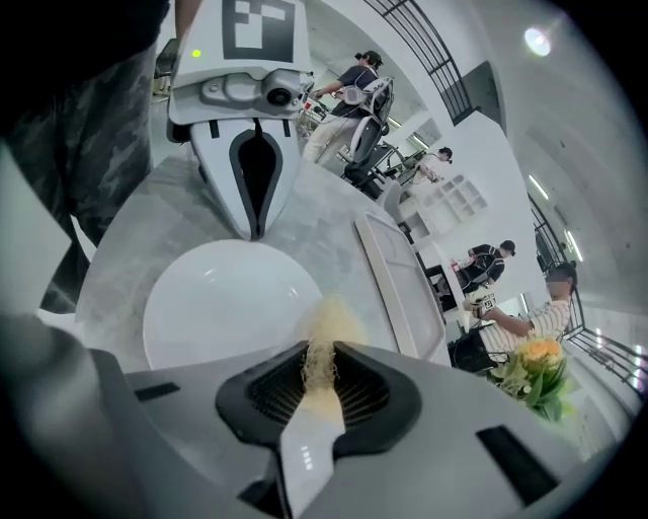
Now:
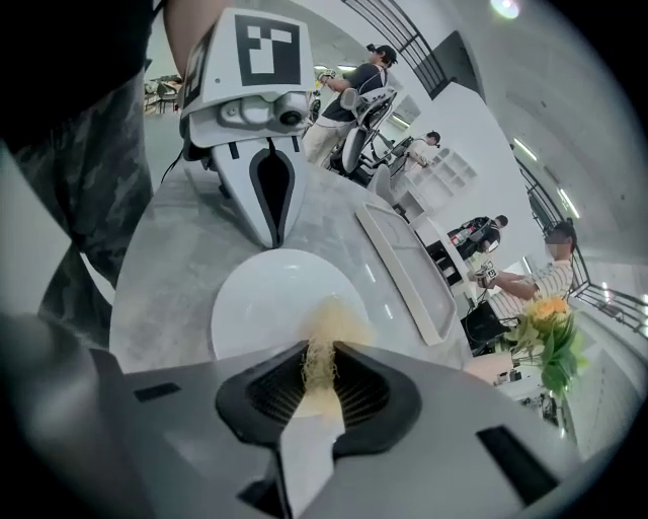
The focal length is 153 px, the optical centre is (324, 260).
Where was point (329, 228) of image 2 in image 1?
[322, 231]
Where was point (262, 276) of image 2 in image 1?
[237, 266]
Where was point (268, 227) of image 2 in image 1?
[247, 216]
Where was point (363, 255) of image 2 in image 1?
[354, 265]
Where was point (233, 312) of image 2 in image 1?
[198, 296]
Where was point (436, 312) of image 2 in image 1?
[422, 337]
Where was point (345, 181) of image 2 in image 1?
[352, 190]
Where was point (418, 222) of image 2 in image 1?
[422, 244]
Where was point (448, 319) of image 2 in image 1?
[434, 346]
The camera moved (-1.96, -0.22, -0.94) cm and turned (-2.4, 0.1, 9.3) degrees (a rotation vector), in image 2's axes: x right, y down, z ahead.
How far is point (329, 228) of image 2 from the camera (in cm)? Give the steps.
In image 1: (322, 231)
Lens distortion: small
Corrected for the turn = (322, 231) rotated by (2.4, -0.1, -9.3) degrees = (316, 225)
Disparity in x = 316 - 329 = -13 px
Pixels from centre = 316 - 324 = -8 px
Depth = (focal length * move right - pixels from centre * move ahead) / disparity = (153 * (-1.96) - (-8) * (-0.94)) / (-13) = (-299.88 - 7.52) / (-13) = -307.4 / (-13) = 23.6 cm
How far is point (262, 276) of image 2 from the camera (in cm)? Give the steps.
In image 1: (237, 266)
Lens distortion: too large to triangulate
Estimated depth ≈ 13.7 cm
